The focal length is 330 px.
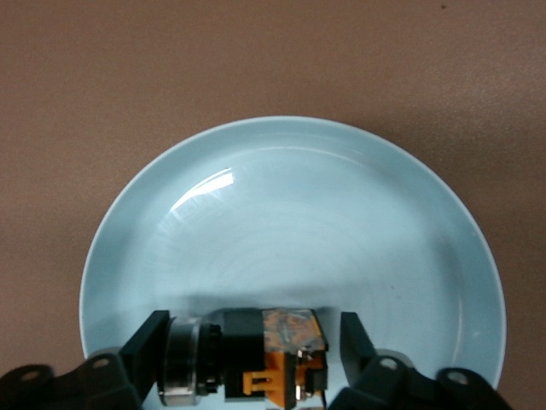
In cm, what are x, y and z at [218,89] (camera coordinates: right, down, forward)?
(-2.6, -5.6, 15.4)

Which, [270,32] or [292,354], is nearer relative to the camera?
[292,354]

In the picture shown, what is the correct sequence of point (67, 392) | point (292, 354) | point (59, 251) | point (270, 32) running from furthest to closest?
point (59, 251), point (270, 32), point (292, 354), point (67, 392)

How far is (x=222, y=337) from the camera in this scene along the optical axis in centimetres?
13.5

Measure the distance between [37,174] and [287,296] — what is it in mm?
139

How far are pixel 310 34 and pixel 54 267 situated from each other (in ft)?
0.563

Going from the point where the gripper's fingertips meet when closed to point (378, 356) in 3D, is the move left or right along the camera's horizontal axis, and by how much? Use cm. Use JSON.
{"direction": "right", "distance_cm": 4.6}

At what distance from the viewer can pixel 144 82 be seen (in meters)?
0.156

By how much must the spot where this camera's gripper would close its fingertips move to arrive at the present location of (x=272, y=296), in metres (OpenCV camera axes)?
(0.009, -0.020, -0.005)

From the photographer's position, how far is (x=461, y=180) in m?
0.151

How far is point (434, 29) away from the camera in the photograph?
0.471 ft

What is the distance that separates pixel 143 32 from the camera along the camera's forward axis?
153 millimetres

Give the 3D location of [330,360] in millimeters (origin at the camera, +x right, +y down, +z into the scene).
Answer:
(27, 74, 161)

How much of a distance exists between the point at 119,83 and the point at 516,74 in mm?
181

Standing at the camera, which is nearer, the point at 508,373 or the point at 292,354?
the point at 292,354

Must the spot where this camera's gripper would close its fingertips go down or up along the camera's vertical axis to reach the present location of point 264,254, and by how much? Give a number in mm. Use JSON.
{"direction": "up", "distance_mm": 41}

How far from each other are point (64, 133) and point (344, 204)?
0.459 feet

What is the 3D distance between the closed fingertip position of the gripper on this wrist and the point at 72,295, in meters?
0.098

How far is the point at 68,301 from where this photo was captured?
6.79 inches

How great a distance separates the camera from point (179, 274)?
0.528 feet

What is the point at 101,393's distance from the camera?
0.089 m

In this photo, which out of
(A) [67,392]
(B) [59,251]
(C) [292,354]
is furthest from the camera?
(B) [59,251]

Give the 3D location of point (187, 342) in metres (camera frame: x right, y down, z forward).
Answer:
(-0.036, 0.054, 0.133)

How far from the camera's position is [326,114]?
0.151 metres

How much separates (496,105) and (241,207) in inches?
4.84

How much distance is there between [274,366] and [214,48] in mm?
139

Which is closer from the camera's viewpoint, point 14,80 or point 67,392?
point 67,392
